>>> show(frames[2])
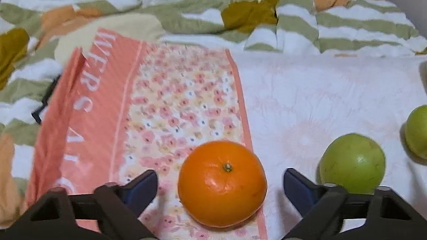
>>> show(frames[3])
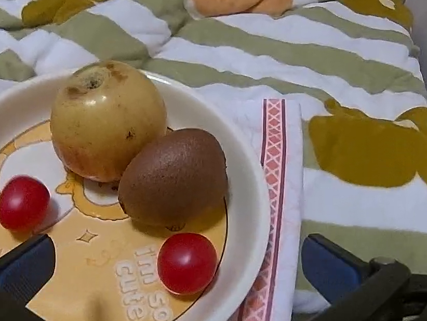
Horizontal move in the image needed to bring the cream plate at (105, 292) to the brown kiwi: right.
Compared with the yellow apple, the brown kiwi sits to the right in the photo.
